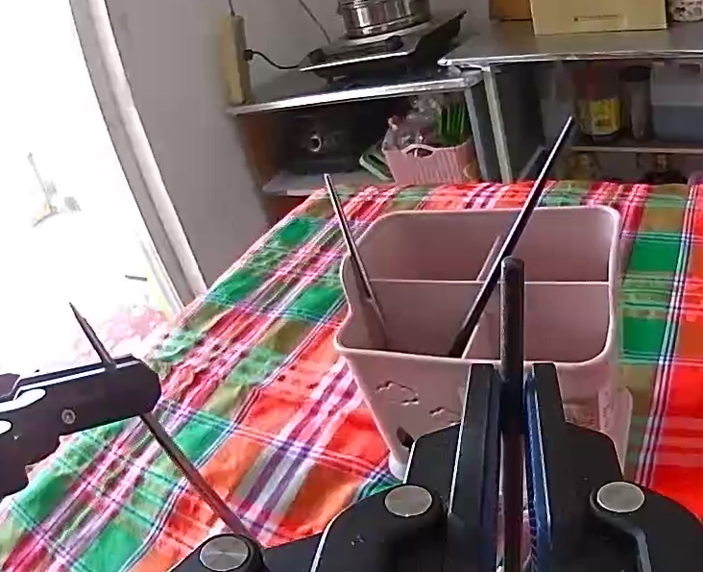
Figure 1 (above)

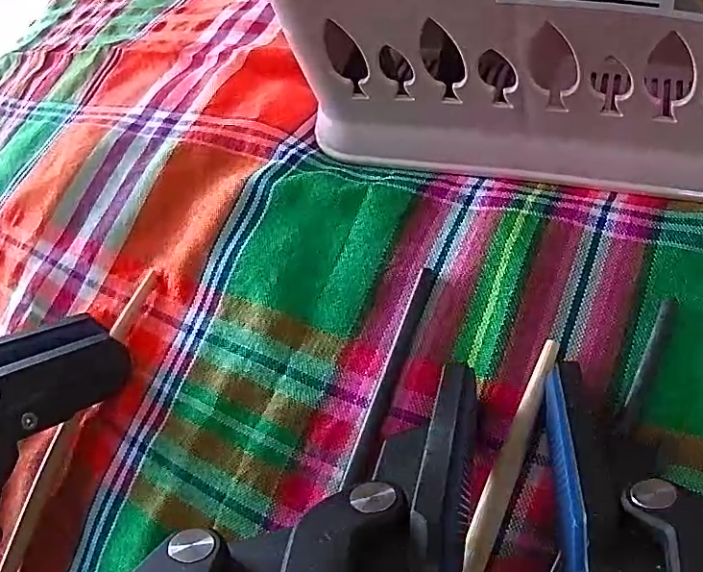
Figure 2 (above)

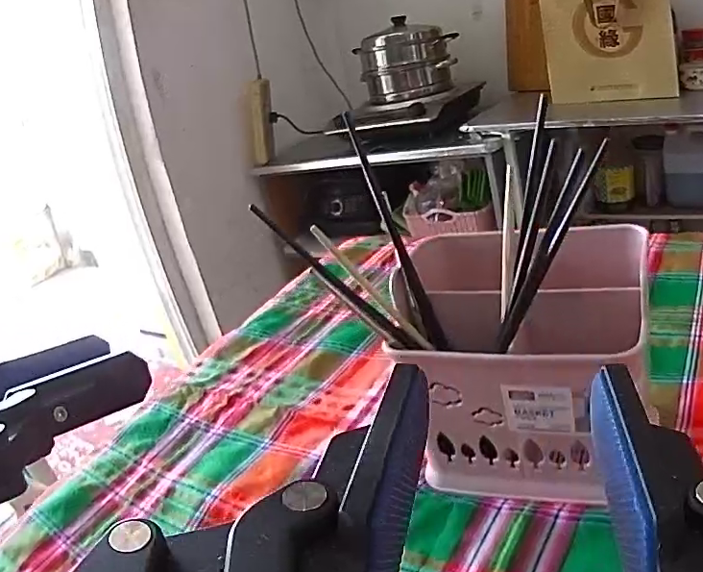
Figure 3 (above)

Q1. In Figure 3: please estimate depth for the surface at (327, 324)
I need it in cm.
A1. 63.0 cm, roughly.

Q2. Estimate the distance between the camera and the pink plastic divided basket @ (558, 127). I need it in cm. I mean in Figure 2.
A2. It's about 14.1 cm away.

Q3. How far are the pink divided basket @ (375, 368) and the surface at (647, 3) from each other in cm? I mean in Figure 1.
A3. Close to 117.8 cm.

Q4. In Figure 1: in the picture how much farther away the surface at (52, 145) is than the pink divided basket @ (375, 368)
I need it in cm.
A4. Estimated 310.9 cm.

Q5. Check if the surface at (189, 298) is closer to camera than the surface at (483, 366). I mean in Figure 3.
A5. No.

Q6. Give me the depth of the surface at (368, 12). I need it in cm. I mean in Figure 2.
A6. 13.3 cm from the camera.

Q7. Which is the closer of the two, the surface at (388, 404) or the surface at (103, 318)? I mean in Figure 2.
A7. The surface at (388, 404) is closest.

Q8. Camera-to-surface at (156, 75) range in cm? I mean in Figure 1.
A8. It's about 137.6 cm away.

